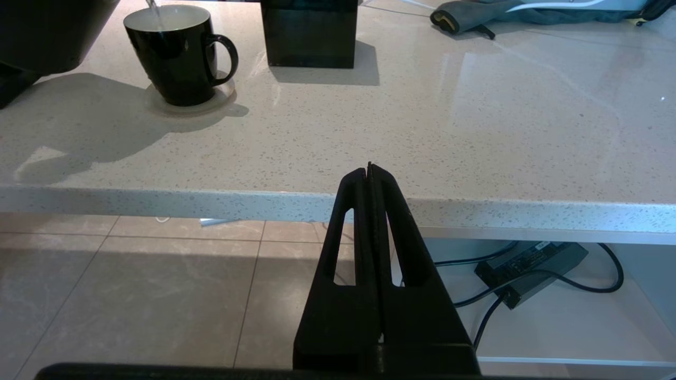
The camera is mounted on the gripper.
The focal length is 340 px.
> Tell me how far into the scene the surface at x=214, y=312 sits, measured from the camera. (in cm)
roughly 110.6 cm
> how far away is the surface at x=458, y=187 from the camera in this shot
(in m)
roughly 0.326 m
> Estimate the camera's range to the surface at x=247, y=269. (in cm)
roughly 122.5 cm
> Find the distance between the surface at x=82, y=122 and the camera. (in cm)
roughly 38.1 cm
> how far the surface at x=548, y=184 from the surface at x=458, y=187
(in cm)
roughly 9.3 cm
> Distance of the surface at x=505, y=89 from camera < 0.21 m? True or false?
false
